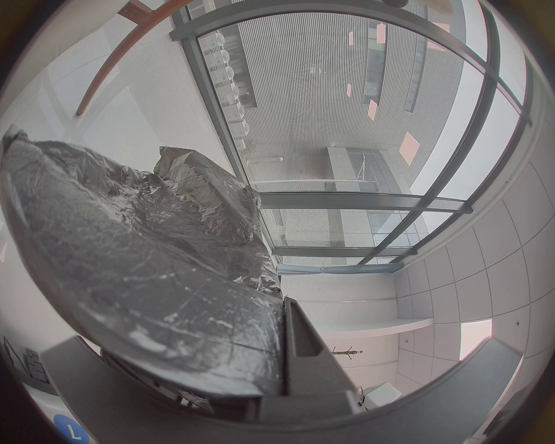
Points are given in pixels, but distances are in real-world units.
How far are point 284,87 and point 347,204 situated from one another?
1135 millimetres

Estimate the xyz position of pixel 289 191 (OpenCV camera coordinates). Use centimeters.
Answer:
(11.2, -31.0, 149.0)

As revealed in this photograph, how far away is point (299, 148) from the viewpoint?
3.520 feet

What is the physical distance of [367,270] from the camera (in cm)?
317.2

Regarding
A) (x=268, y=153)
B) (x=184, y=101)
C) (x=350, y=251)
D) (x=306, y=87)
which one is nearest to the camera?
(x=184, y=101)

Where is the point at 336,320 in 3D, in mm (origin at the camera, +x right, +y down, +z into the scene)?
(1320, 2242, 2894)

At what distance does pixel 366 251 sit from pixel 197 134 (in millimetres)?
2999

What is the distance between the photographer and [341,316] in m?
2.930

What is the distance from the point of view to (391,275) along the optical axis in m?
3.230

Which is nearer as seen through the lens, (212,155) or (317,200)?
(212,155)

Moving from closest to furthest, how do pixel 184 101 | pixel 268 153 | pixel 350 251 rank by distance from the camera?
pixel 184 101, pixel 268 153, pixel 350 251

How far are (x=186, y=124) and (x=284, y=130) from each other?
0.649 metres

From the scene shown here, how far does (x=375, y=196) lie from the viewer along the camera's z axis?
4.439 ft

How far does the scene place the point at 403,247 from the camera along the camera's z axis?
2510 mm

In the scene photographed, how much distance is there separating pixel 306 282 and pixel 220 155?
128.80 inches

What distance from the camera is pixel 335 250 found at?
265.9cm

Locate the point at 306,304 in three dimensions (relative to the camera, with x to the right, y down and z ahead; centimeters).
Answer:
(64.7, 189.5, 313.8)

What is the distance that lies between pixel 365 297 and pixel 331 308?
35.00 inches

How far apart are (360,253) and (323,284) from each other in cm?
125.2

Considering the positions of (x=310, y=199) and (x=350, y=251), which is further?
(x=350, y=251)

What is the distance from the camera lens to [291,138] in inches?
39.69

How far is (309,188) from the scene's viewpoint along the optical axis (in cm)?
143.5

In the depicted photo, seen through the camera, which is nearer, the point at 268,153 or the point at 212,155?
the point at 212,155
